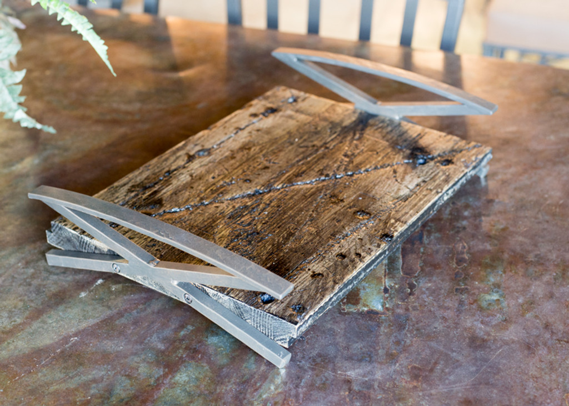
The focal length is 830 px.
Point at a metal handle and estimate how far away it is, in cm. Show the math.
Position in the image: (163, 234)
Edge pixels: (30, 193), (290, 290)
Span in the image = √((290 - 30)² + (290 - 193)²) = 278 px
Real span ≈ 24.9 cm
Distance from the camera = focal length · real span / span in the image = 830 · 24.9 / 278 = 74.3 cm
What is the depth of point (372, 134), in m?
0.965
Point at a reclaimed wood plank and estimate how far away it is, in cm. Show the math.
Position in the image: (293, 196)
Edge pixels: (48, 234), (484, 165)
Span in the image = √((484 - 48)² + (234 - 165)²) = 441 px
Real span ≈ 45.9 cm
Distance from the camera = focal length · real span / span in the image = 830 · 45.9 / 441 = 86.4 cm
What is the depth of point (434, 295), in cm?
78.9
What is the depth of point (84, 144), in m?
1.048
